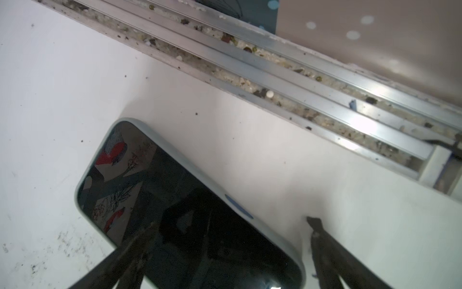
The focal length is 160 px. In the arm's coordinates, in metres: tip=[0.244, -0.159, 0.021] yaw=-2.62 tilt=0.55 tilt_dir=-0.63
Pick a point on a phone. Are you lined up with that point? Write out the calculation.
Phone: pixel (217, 248)
Where the gripper would land: (229, 232)
Error right in the image ≈ -0.007 m
Error up in the image ≈ -0.010 m
Image right, in the arm's axes = (cos(yaw), sin(yaw)) = (cos(-2.62), sin(-2.62)) = (-0.867, -0.498)
Image up, in the arm's axes = (-sin(yaw), cos(yaw)) = (0.498, -0.867)
Move = error right * image right + error up * image up = -0.007 * (-0.867, -0.498) + (-0.010) * (0.498, -0.867) = (0.001, 0.012) m
Goal = tip + move = (0.244, -0.159) + (0.001, 0.012) = (0.245, -0.147) m
Distance to move = sqrt(0.001^2 + 0.012^2) = 0.012 m
Lined up (within 0.02 m)? 0.012 < 0.02, so yes
